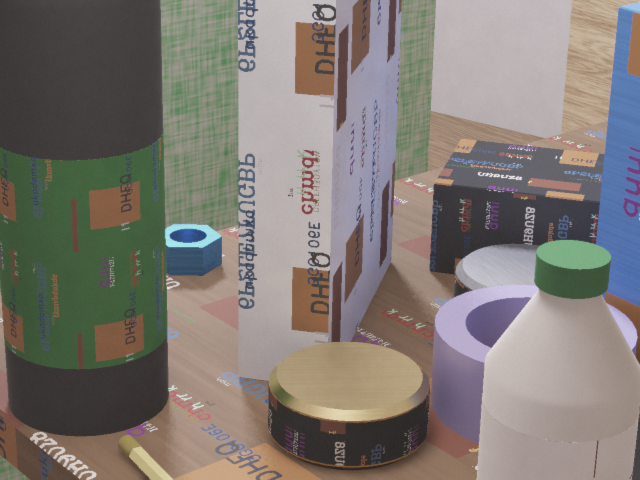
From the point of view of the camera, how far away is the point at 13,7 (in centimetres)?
73.6

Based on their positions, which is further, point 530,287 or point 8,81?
point 530,287

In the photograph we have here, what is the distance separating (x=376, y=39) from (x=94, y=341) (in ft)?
0.815

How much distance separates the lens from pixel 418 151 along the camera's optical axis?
1618mm

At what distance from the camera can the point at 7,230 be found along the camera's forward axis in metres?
0.790

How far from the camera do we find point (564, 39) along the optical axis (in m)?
3.928

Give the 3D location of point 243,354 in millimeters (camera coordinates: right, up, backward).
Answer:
(-43, -65, -877)

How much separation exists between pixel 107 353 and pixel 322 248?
12.9 centimetres

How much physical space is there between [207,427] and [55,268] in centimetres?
12.3

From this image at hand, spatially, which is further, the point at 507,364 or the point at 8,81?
the point at 8,81

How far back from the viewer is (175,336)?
0.931 meters

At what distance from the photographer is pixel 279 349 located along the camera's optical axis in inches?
34.25

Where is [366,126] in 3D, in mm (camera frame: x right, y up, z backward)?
(27, 66, -902)

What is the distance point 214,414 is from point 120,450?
0.201ft

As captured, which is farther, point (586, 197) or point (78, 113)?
point (586, 197)

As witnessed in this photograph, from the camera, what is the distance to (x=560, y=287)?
2.028ft

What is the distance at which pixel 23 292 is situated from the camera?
79.6 cm
